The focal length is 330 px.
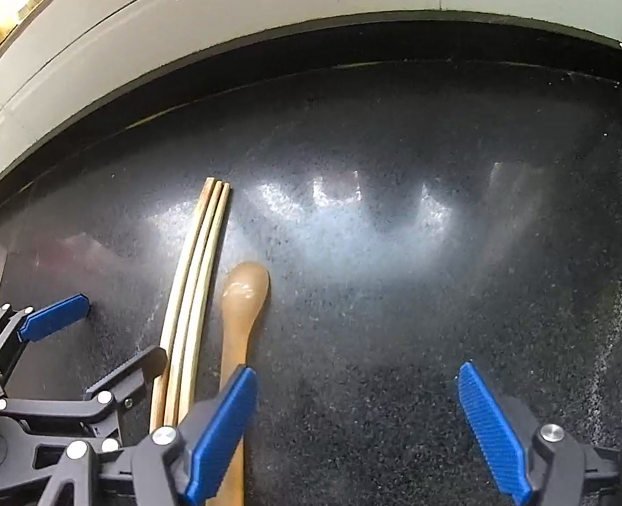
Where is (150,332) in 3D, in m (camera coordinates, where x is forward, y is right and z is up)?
(0.184, -0.101, -0.046)

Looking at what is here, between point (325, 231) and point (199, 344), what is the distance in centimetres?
9.4

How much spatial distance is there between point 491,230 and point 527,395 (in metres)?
0.089

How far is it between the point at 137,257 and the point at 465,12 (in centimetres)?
30.4

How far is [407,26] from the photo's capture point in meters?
0.201

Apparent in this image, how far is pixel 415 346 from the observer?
14.6 centimetres

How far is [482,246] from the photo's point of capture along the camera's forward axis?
15.7 centimetres

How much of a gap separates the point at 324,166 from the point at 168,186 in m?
0.117

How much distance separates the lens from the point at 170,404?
0.513ft

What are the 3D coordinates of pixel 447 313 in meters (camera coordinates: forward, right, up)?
(0.148, 0.066, -0.029)

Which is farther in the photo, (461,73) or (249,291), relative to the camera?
(461,73)

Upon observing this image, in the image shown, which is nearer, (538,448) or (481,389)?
(538,448)

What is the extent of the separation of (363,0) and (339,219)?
17.5 cm

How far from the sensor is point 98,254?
0.729ft

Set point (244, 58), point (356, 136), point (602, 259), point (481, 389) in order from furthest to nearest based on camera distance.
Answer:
point (244, 58)
point (356, 136)
point (602, 259)
point (481, 389)

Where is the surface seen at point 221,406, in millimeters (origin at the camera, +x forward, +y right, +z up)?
(88, -28, -44)

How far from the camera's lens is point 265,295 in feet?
0.572

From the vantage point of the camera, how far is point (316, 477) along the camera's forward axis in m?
0.132

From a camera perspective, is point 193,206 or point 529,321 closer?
point 529,321

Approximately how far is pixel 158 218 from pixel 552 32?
33.9 centimetres

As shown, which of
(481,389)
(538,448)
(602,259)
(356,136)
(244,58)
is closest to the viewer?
(538,448)

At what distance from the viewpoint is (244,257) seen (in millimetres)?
187

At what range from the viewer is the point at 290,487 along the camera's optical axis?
0.435 feet
